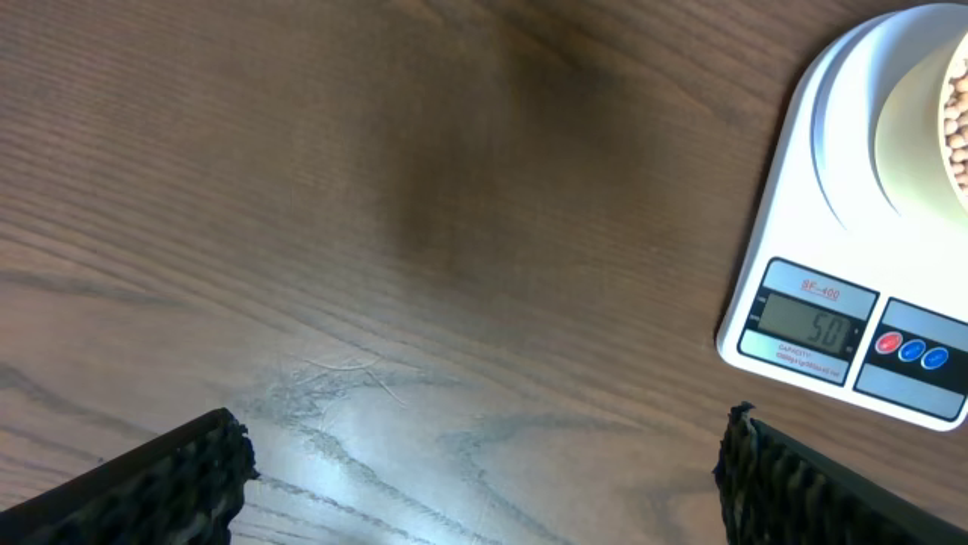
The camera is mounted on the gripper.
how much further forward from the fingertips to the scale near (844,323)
~155 mm
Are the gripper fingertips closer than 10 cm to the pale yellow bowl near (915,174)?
no
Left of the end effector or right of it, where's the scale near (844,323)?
right
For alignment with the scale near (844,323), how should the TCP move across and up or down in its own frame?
194 mm to the right, 69 mm down
